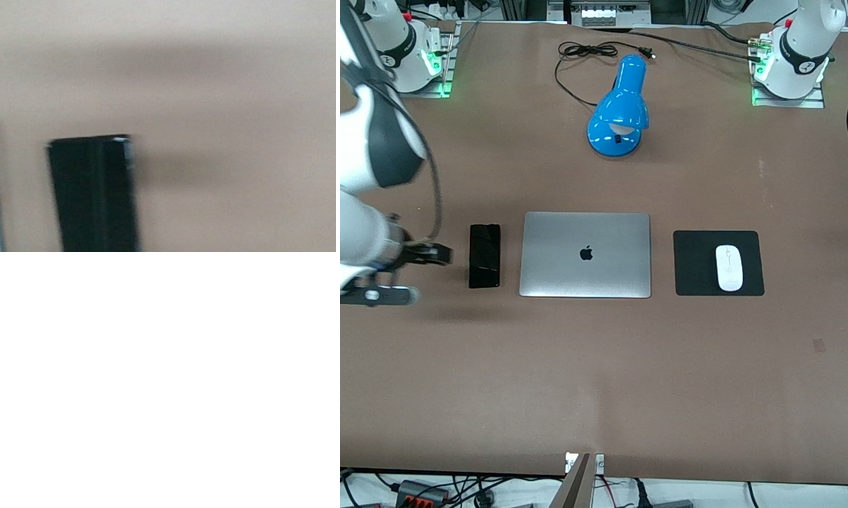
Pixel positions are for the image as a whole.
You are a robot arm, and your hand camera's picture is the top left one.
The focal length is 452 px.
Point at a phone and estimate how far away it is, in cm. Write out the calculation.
Position in the image: (97, 217)
Opposite edges: (59, 221), (135, 215)
Apparent span = √((135 - 59)² + (221 - 215)²) = 76 px
Physical span ≈ 6.8 cm
Depth = focal length · physical span / apparent span = 452 · 6.8 / 76 = 40.4 cm
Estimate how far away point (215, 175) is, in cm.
39.8
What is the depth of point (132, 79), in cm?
37.5
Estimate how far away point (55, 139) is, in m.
0.384
